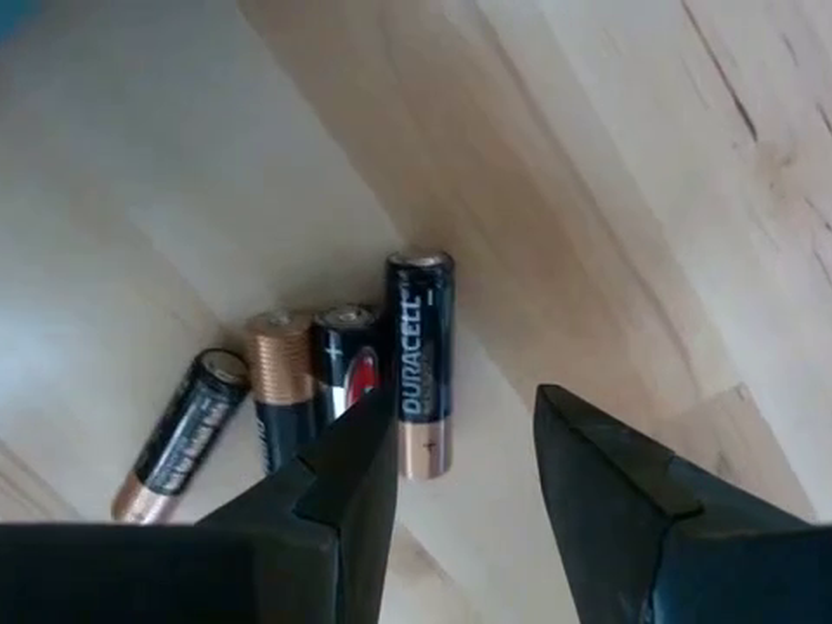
After a 90-degree clockwise rotation of the image, is the dark Duracell battery near 420,269 positioned above or below the dark copper-ended battery near 212,392? Format: JSON
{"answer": "below"}
Reading the photo as a north-up map, which of the dark copper-ended battery near 212,392 or the dark Duracell battery near 420,269 would you reach first when walking in from its southern edge? Format: JSON
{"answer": "the dark copper-ended battery"}
Does nudging the dark Duracell battery near 420,269 on its left side, as the camera sees it, move it farther or closer, relative to the dark copper-ended battery near 212,392? Format: JSON
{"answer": "farther"}
If the photo were read like a map with north at the top, which of the dark Duracell battery near 420,269 or the dark copper-ended battery near 212,392 would be further south? Format: JSON
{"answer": "the dark copper-ended battery"}
